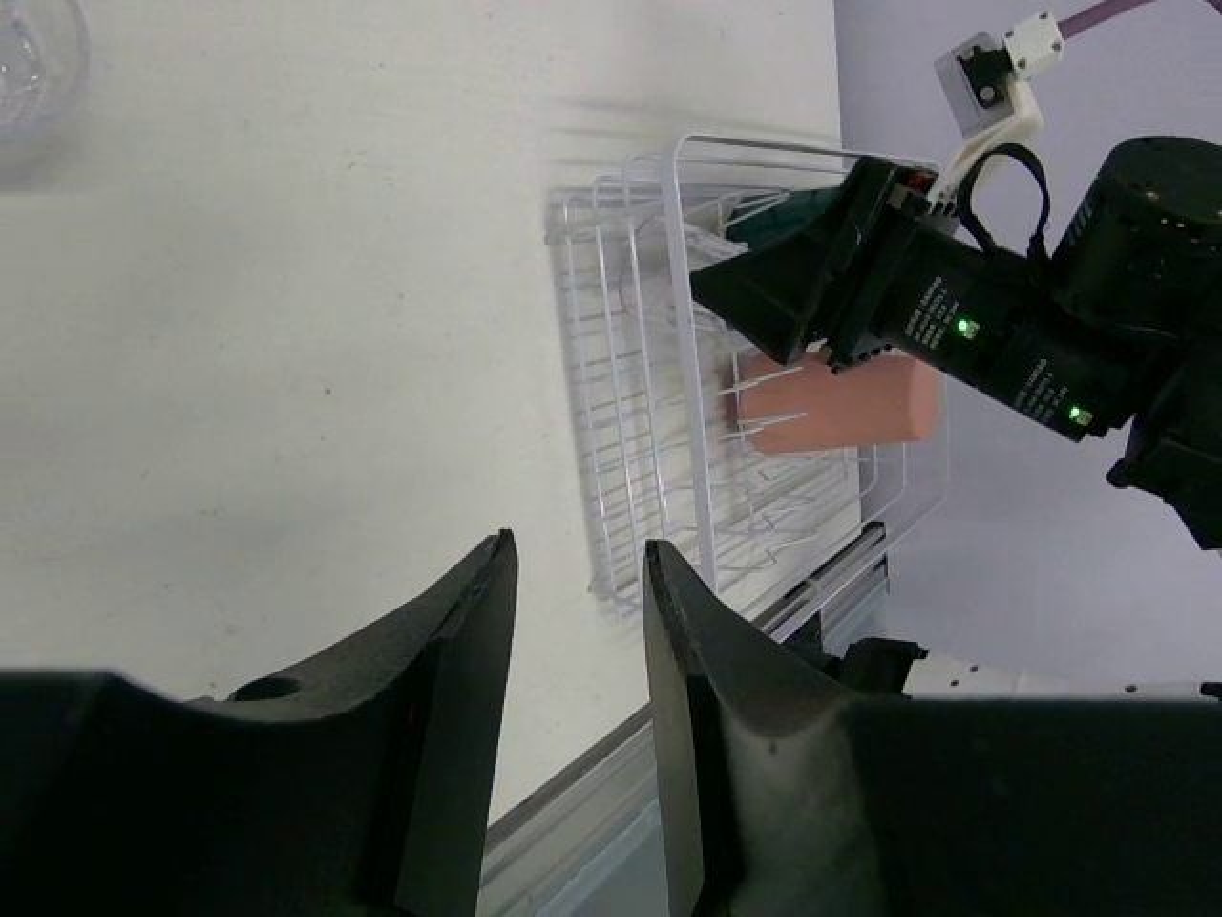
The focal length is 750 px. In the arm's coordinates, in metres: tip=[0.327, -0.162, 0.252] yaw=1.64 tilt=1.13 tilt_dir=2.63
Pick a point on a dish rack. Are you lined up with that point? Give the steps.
Dish rack: pixel (673, 467)
Where the gripper would land, going straight down: (159, 492)
Gap right in the picture ≈ 0.356 m
Gap up in the picture ≈ 0.005 m
Picture right, in the arm's axes = (cos(yaw), sin(yaw)) = (cos(1.64), sin(1.64)) = (-0.069, 0.998)
Picture up, in the arm's axes = (-sin(yaw), cos(yaw)) = (-0.998, -0.069)
Move = gap right · picture right + gap up · picture up = 0.356 · (-0.069, 0.998) + 0.005 · (-0.998, -0.069) = (-0.030, 0.355) m
Goal = tip + move = (0.327, -0.162) + (-0.030, 0.355) = (0.297, 0.193) m
Length of the move = √((-0.030)² + 0.355²) = 0.356 m
Lined up (within 0.02 m)? 0.356 ≥ 0.02, so no
